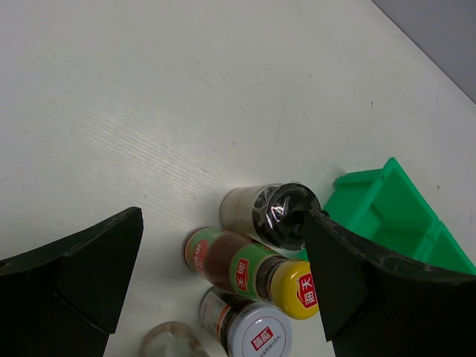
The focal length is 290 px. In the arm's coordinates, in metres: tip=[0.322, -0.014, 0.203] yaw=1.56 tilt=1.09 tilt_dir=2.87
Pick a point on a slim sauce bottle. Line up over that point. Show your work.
Slim sauce bottle: at (240, 265)
Where the gripper would land: (152, 218)
Offset right in the picture: about 0.037 m
Offset up in the picture: about -0.035 m
Picture right, in the arm's axes = (cos(yaw), sin(yaw)) = (cos(1.56), sin(1.56)) = (0.011, 1.000)
Picture up, in the arm's axes = (-sin(yaw), cos(yaw)) = (-1.000, 0.011)
Move = offset right * picture right + offset up * picture up = 0.037 * (0.011, 1.000) + (-0.035) * (-1.000, 0.011) = (0.035, 0.037) m
Goal = tip + move = (0.322, -0.014) + (0.035, 0.037) = (0.357, 0.023) m
Distance to move = sqrt(0.035^2 + 0.037^2) = 0.051 m
Lined up already (within 0.02 m)? 0.051 >= 0.02, so no
